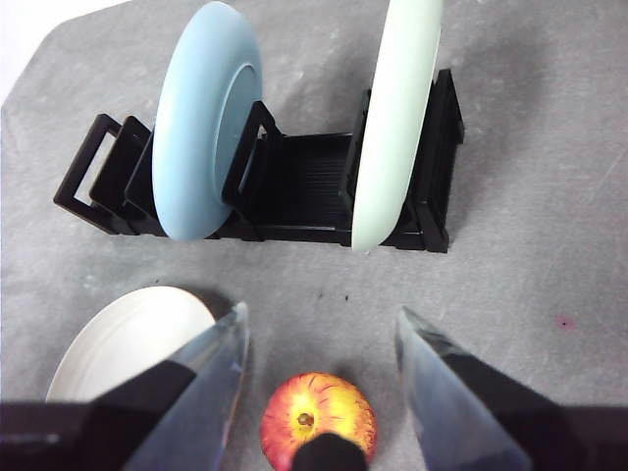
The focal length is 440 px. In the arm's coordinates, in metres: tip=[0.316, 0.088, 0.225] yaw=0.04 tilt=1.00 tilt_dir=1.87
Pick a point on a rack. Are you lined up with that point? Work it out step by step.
Rack: at (295, 186)
Spot straight below the gripper: (435, 434)
Error right in the picture ≈ -0.103 m
Error up in the picture ≈ 0.230 m
Picture right, in the arm's axes = (cos(yaw), sin(yaw)) = (cos(0.04), sin(0.04)) = (0.999, 0.040)
Picture up, in the arm's axes = (-sin(yaw), cos(yaw)) = (-0.040, 0.999)
Move = error right * picture right + error up * picture up = -0.103 * (0.999, 0.040) + 0.230 * (-0.040, 0.999) = (-0.112, 0.226) m
Goal = tip + move = (0.316, 0.088) + (-0.112, 0.226) = (0.204, 0.314) m
Length of the move = sqrt((-0.112)^2 + 0.226^2) = 0.252 m
Lined up (within 0.02 m)? 0.252 >= 0.02, so no
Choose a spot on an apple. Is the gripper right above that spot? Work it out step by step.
Apple: at (316, 419)
Spot straight below the gripper: (435, 434)
Error right in the picture ≈ -0.063 m
Error up in the picture ≈ 0.004 m
Picture right, in the arm's axes = (cos(yaw), sin(yaw)) = (cos(0.04), sin(0.04)) = (0.999, 0.040)
Picture up, in the arm's axes = (-sin(yaw), cos(yaw)) = (-0.040, 0.999)
Move = error right * picture right + error up * picture up = -0.063 * (0.999, 0.040) + 0.004 * (-0.040, 0.999) = (-0.063, 0.001) m
Goal = tip + move = (0.316, 0.088) + (-0.063, 0.001) = (0.253, 0.089) m
Length of the move = sqrt((-0.063)^2 + 0.001^2) = 0.063 m
Lined up (within 0.02 m)? 0.063 >= 0.02, so no
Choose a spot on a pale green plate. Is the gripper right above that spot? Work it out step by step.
Pale green plate: at (397, 117)
Spot straight below the gripper: (435, 434)
Error right in the picture ≈ 0.026 m, ignoring height (the point only appears left of the landing spot because of the viewpoint)
Error up in the picture ≈ 0.119 m
Picture right, in the arm's axes = (cos(yaw), sin(yaw)) = (cos(0.04), sin(0.04)) = (0.999, 0.040)
Picture up, in the arm's axes = (-sin(yaw), cos(yaw)) = (-0.040, 0.999)
Move = error right * picture right + error up * picture up = 0.026 * (0.999, 0.040) + 0.119 * (-0.040, 0.999) = (0.021, 0.120) m
Goal = tip + move = (0.316, 0.088) + (0.021, 0.120) = (0.337, 0.208) m
Length of the move = sqrt(0.021^2 + 0.120^2) = 0.122 m
Lined up (within 0.02 m)? 0.122 >= 0.02, so no
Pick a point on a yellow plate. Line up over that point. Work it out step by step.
Yellow plate: at (129, 338)
Spot straight below the gripper: (435, 434)
Error right in the picture ≈ -0.285 m
Error up in the picture ≈ 0.102 m
Picture right, in the arm's axes = (cos(yaw), sin(yaw)) = (cos(0.04), sin(0.04)) = (0.999, 0.040)
Picture up, in the arm's axes = (-sin(yaw), cos(yaw)) = (-0.040, 0.999)
Move = error right * picture right + error up * picture up = -0.285 * (0.999, 0.040) + 0.102 * (-0.040, 0.999) = (-0.289, 0.090) m
Goal = tip + move = (0.316, 0.088) + (-0.289, 0.090) = (0.027, 0.178) m
Length of the move = sqrt((-0.289)^2 + 0.090^2) = 0.303 m
Lined up already (within 0.02 m)? 0.303 >= 0.02, so no
